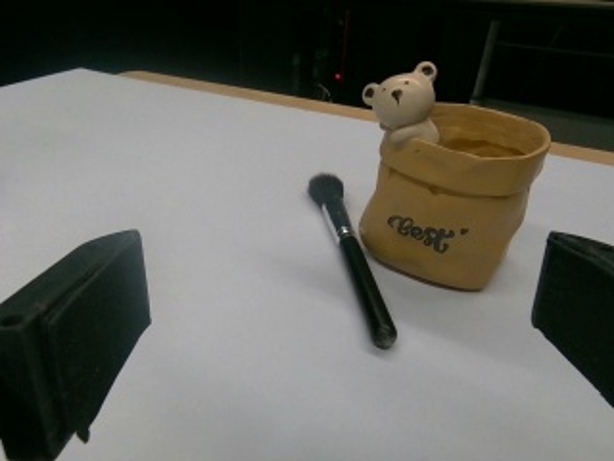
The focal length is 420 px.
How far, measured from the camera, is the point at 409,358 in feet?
0.61

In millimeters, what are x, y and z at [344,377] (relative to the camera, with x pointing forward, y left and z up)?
(177, -16, -62)

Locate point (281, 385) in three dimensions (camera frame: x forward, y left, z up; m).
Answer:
(0.173, 0.011, -0.064)

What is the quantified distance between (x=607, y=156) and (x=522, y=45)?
126.0 centimetres

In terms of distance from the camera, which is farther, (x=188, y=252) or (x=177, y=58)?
(x=177, y=58)

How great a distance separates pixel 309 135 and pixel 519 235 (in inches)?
8.58

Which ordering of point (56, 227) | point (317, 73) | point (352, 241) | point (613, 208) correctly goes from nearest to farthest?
1. point (352, 241)
2. point (56, 227)
3. point (613, 208)
4. point (317, 73)

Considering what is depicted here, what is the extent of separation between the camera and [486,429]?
157 millimetres

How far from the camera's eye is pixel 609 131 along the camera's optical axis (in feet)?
4.68

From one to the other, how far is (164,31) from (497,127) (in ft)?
5.25

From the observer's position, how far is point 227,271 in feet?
0.77

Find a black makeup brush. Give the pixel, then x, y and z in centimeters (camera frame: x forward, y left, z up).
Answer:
(352, 254), at (22.8, -2.5, -1.3)

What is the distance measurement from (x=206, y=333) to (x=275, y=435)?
6.2 centimetres

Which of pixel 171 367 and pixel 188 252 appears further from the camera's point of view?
pixel 188 252

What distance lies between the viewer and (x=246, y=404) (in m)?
0.17

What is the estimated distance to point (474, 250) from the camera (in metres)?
0.20

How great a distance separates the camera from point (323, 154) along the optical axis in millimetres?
372

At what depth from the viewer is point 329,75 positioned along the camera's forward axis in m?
2.05
